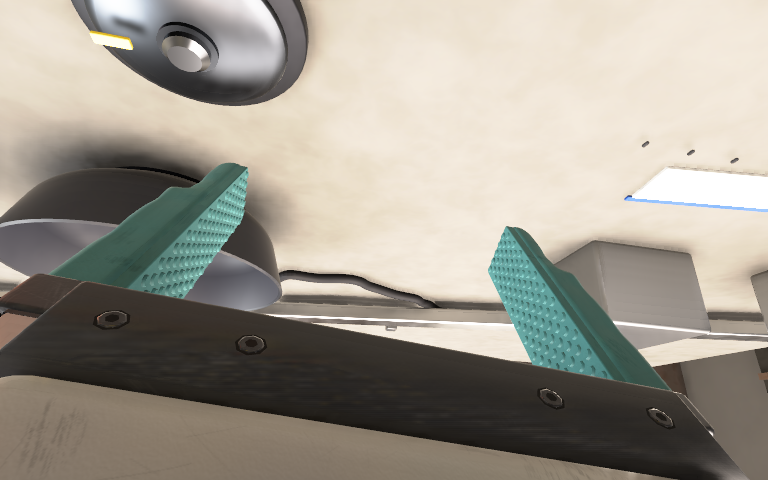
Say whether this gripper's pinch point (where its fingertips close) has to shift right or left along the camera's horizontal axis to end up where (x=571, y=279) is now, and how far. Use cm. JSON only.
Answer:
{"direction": "right", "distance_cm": 6.9}

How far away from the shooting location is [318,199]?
49.1 cm

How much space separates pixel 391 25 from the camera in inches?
10.95

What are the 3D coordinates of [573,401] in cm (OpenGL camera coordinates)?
(3.2, -2.8, -7.3)

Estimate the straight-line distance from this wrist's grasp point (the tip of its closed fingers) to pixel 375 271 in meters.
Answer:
0.519

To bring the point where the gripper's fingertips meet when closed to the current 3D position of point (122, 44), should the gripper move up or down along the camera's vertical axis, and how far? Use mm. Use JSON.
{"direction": "up", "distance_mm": 111}

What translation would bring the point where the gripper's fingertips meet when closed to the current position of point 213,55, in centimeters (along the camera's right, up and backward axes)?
(-10.4, 10.9, -8.6)

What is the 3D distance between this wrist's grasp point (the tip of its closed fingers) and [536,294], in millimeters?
73

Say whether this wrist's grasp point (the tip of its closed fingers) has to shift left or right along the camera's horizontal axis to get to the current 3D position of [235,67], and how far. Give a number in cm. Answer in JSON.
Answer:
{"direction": "left", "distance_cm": 9.5}

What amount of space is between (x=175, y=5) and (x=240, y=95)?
2.92 inches

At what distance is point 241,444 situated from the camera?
1.98 inches

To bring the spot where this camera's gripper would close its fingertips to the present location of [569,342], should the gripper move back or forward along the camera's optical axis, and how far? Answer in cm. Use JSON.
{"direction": "back", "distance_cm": 6.3}

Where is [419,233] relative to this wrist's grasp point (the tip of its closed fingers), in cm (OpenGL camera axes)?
(5.0, 0.1, -37.7)

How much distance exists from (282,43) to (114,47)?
110mm

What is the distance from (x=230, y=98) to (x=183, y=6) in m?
0.076

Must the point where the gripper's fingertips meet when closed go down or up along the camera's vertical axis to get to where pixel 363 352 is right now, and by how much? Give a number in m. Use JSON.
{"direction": "down", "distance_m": 0.026}

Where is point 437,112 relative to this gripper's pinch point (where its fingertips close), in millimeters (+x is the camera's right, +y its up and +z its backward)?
(48, 97, -165)

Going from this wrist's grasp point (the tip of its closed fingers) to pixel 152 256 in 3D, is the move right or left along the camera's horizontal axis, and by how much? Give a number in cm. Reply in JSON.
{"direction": "left", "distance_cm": 5.1}

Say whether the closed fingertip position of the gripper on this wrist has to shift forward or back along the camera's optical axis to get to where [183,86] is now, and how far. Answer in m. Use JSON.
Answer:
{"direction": "forward", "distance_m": 0.119}

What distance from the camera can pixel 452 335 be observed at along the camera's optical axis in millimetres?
1116
